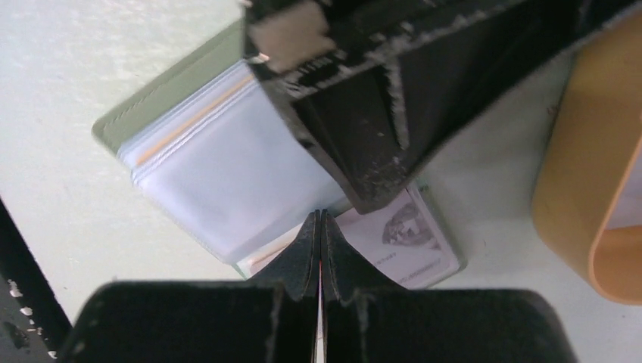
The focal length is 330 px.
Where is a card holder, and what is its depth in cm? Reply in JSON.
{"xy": [223, 168], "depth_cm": 13.5}
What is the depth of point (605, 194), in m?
0.117
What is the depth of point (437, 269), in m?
0.171
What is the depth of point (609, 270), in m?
0.146
